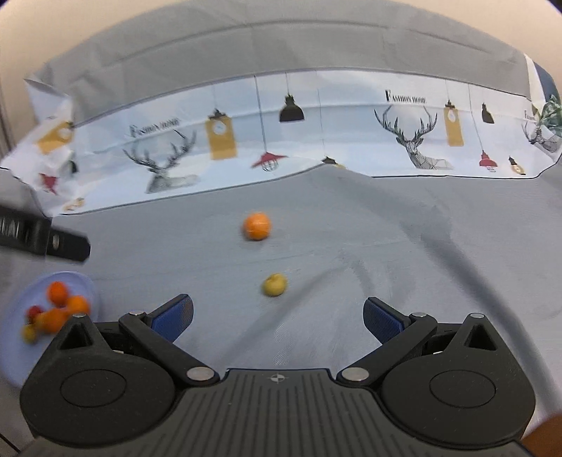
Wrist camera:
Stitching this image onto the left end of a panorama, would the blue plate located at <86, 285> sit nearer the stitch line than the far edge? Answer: No
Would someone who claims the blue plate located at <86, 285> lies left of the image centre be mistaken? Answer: No
